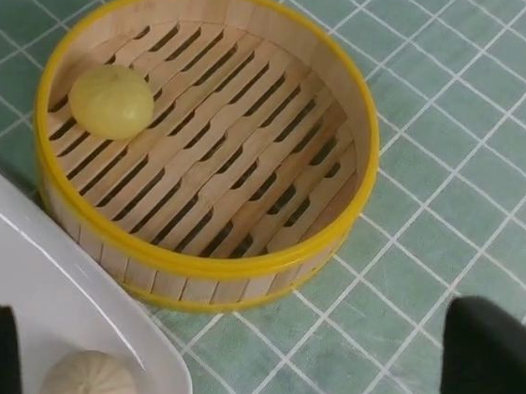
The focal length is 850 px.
Side to side, the width of the basket seen at <211, 205> is about 22.7 centimetres.
